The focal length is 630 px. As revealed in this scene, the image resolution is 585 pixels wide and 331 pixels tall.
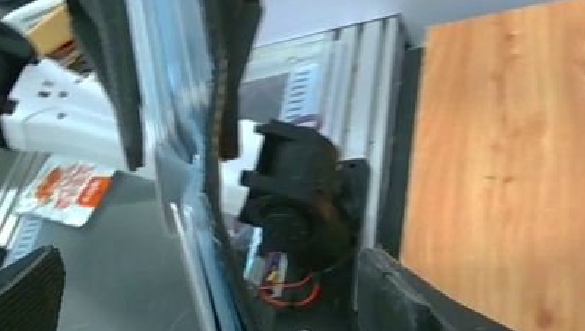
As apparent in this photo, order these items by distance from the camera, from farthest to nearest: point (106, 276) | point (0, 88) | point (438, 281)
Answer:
point (106, 276) → point (438, 281) → point (0, 88)

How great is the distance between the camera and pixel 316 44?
2.560 feet

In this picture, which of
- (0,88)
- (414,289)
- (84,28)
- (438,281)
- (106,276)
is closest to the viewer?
(414,289)

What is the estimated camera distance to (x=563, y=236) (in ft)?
1.676

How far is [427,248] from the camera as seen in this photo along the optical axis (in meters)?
0.554

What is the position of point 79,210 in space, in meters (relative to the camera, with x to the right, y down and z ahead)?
(-0.271, 0.057, 0.779)

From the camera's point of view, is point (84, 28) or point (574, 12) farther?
point (574, 12)

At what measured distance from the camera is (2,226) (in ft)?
2.748

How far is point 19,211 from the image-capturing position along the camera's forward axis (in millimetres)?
827

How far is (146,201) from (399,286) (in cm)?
65.6

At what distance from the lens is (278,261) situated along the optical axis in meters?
0.587

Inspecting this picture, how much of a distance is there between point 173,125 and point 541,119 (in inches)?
20.18

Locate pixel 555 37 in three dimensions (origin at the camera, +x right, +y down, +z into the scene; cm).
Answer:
(25.3, -12.4, 63.6)

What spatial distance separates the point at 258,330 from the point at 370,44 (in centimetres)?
65.0

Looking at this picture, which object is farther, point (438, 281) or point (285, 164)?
point (438, 281)

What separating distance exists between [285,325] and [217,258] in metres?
0.444

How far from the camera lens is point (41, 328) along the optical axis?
12.0 centimetres

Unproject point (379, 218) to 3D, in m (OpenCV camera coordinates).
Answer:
(0.081, 0.051, 0.604)

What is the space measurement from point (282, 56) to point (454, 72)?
0.225 metres

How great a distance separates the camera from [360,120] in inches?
26.67

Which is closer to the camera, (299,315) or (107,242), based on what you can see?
(299,315)

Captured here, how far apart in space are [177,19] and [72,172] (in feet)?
2.437

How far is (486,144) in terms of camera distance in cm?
59.4
